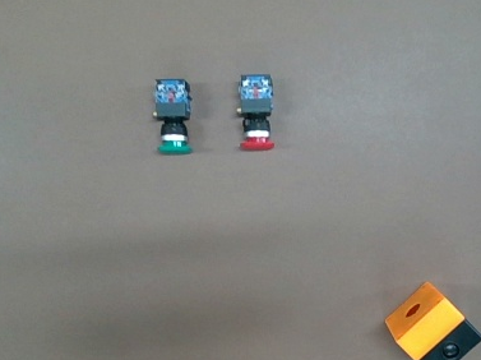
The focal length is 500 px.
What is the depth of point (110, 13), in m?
0.545
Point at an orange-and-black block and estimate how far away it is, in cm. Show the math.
Pixel: (433, 332)
Endpoints: (405, 302), (458, 359)
Apparent size = √((458 - 405)² + (359 - 302)²) = 78 px
Actual size ≈ 8.8 cm
Depth = focal length · actual size / apparent size = 500 · 8.8 / 78 = 56.4 cm
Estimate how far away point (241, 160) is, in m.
0.575
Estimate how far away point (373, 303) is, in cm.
60.6
